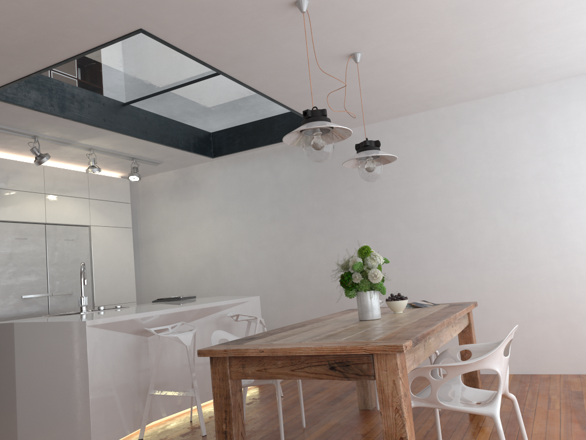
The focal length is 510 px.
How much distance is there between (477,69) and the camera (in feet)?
13.1

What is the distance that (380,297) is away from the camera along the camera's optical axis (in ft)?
16.6

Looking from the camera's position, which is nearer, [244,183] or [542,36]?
[542,36]

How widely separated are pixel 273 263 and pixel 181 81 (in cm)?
221

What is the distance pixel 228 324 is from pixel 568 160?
10.9 ft

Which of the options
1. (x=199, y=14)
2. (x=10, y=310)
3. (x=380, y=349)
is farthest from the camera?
(x=10, y=310)

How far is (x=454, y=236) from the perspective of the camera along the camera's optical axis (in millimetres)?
4758

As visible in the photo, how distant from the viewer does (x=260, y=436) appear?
337 cm

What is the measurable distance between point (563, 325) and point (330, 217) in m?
2.36

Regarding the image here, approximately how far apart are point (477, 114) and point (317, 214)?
6.12ft

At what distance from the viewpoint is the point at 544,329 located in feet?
14.3

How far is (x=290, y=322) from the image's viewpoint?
5510mm

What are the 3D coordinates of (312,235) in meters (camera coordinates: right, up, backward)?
(0.21, -0.17, -5.45)

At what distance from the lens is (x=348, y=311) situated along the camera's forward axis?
3720mm

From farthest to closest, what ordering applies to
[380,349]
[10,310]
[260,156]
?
[260,156] → [10,310] → [380,349]

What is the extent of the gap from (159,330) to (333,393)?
5.23 feet

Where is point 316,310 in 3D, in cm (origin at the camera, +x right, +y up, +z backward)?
(25, -95, -538)

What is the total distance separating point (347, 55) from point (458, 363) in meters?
2.25

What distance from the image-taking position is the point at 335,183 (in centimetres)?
535

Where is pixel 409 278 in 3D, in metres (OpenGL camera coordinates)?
(1.13, -0.56, -4.93)

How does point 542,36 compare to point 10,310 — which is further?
point 10,310

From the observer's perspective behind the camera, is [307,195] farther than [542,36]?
Yes

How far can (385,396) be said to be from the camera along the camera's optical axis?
1.95m
